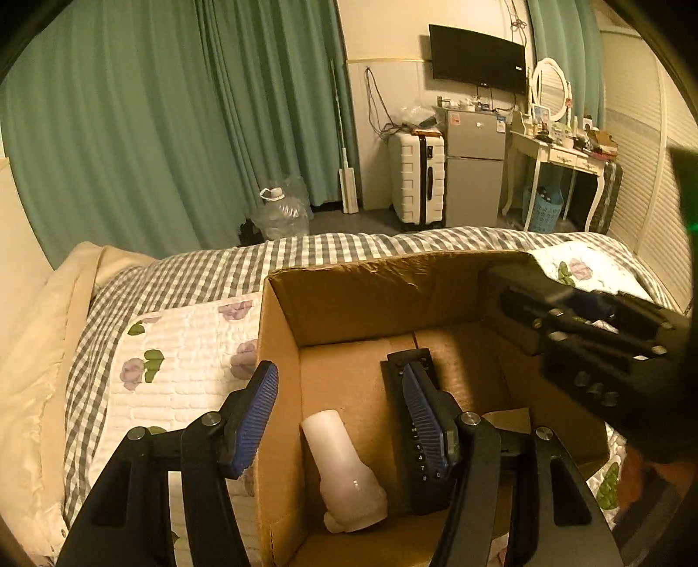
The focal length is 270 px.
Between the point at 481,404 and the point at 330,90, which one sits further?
the point at 330,90

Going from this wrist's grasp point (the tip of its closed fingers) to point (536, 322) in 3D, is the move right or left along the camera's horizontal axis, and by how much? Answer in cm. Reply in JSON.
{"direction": "right", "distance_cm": 10.6}

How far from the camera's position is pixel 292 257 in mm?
362

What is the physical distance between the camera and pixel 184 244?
48.15 inches

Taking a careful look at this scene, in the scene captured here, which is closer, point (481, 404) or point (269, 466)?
point (269, 466)

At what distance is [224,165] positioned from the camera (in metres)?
1.601

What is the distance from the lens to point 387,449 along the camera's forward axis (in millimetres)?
198

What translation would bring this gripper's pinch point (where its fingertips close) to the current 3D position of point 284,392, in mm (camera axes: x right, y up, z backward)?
(-37, -30, -44)

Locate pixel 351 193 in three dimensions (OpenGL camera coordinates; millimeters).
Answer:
(102, 800, -1933)

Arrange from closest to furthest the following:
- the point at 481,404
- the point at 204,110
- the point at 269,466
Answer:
the point at 269,466, the point at 481,404, the point at 204,110

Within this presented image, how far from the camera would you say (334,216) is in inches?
78.15

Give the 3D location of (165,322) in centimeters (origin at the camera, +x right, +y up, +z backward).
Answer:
(-22.4, -3.1, -29.5)

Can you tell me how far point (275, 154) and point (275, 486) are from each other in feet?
6.852

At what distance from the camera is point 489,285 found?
0.164 m

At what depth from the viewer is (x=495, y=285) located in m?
0.156

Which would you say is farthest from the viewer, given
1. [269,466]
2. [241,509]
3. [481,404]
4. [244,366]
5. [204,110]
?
[204,110]

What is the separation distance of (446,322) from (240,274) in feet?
0.879

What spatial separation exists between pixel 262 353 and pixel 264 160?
6.714 feet

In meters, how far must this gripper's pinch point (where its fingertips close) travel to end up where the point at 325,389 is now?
0.117

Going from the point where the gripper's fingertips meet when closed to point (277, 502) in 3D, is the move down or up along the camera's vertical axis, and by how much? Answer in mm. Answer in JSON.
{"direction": "down", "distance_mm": 76}

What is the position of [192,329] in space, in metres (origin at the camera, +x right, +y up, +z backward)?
(-0.174, -0.036, -0.286)

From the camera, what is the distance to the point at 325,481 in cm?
16.2

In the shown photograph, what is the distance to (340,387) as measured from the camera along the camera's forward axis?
23.6cm

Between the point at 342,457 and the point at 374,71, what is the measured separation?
6.507ft

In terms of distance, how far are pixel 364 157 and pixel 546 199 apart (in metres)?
1.365

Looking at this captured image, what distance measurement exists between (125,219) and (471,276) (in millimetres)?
1230

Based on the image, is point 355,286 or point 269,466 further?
point 355,286
